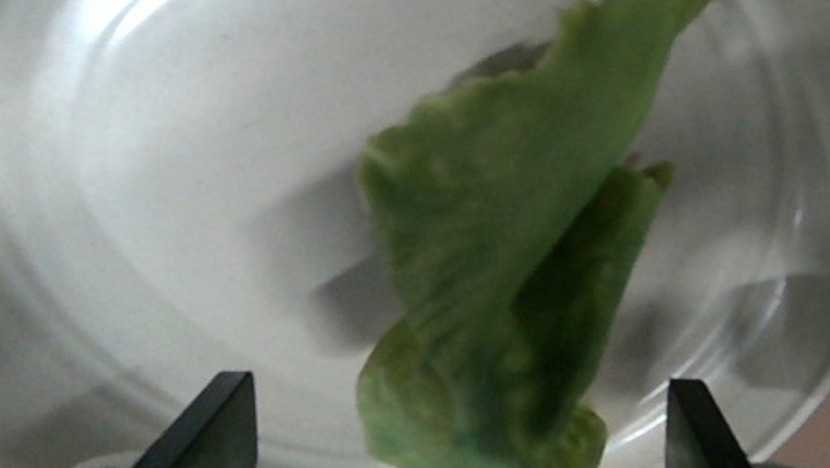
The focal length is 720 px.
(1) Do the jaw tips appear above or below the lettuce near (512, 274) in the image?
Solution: The jaw tips appear below the lettuce near (512, 274) in the image.
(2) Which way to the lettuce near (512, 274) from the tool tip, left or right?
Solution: Right!
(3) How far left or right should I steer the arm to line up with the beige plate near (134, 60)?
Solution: Estimate: 5.8 centimetres left.
